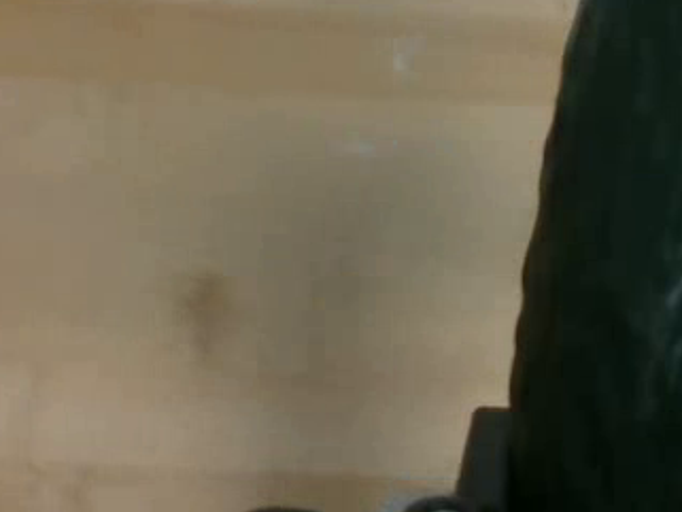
- What distance is there between the spot at (x=224, y=18) and the spot at (x=37, y=126) (mm)?
- Looks like 54 millimeters.
- What distance is there between the spot at (x=122, y=92) and the spot at (x=404, y=122) (mm)?
- Looks like 71 millimeters.
- What distance is there between the spot at (x=466, y=120) and the spot at (x=674, y=485) (mm)?
- Looks like 185 millimeters.
- Is the gap between the camera and the spot at (x=37, y=126) smaller than 200 millimeters? Reply YES or NO.
- NO
- From the camera, how far is the spot at (x=466, y=120) (mm)?
- 317 millimeters.
